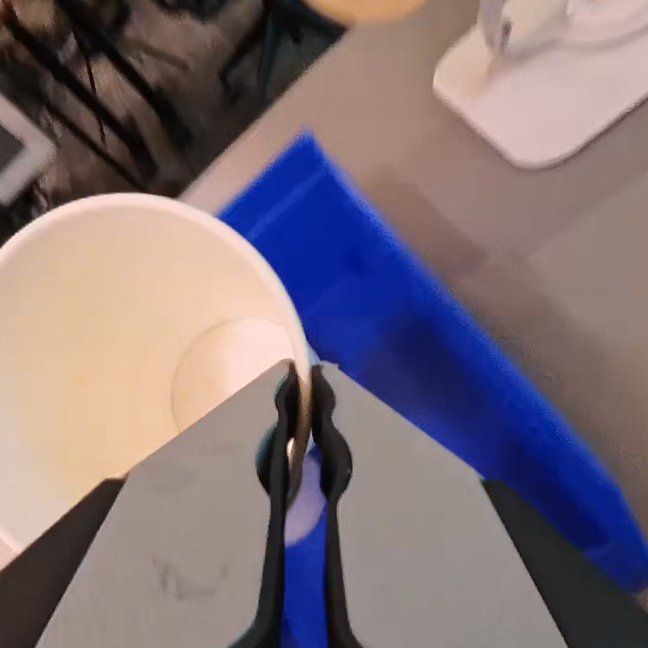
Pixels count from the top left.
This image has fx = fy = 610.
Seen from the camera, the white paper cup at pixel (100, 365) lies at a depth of 16.5 cm.
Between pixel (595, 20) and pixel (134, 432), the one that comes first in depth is pixel (134, 432).
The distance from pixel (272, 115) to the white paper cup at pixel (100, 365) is 50.8 cm.
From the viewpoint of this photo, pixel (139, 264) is 15.4 cm away.
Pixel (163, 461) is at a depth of 9.5 cm.
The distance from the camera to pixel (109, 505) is 8.6 cm.
